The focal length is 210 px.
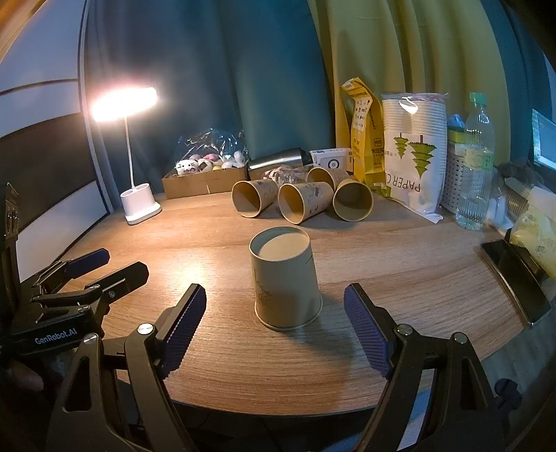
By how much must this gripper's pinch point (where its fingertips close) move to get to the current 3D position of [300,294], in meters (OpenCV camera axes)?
(0.022, 0.022, 0.052)

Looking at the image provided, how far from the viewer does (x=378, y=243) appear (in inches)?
11.59

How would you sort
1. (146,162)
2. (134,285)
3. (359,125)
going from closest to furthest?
(134,285), (359,125), (146,162)

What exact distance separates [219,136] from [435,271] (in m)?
0.62

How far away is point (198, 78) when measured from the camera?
504 mm

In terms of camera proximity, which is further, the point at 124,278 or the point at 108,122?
the point at 108,122

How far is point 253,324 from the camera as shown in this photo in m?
0.21

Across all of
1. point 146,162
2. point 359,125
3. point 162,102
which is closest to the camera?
point 359,125

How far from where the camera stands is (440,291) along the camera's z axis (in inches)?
7.49

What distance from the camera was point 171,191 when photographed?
58.3 centimetres

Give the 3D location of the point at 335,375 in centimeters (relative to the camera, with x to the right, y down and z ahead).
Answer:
(5.2, 12.5, 14.5)

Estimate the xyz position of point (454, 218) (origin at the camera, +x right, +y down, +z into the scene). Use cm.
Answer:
(34.8, -1.9, 30.6)

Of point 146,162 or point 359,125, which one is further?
point 146,162

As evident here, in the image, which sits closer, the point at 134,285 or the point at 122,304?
the point at 134,285

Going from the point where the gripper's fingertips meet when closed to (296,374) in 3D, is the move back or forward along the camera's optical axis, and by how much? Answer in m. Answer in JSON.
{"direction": "forward", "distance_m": 0.023}

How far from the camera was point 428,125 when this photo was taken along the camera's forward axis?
26.5cm

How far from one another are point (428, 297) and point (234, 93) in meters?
0.68

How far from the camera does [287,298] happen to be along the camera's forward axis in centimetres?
18.0

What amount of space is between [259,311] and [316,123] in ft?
1.75

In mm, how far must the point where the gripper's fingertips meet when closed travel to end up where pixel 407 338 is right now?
83

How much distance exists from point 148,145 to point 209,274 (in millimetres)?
557

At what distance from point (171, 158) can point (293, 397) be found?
704mm

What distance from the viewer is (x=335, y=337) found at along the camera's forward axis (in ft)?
0.59

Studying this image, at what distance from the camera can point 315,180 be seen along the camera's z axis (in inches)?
17.62

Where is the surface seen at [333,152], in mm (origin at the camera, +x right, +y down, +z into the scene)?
(162, -209, 555)

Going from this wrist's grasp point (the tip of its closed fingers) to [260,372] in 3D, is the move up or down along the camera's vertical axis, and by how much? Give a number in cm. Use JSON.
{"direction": "down", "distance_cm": 9.1}

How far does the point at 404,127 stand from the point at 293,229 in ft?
1.02
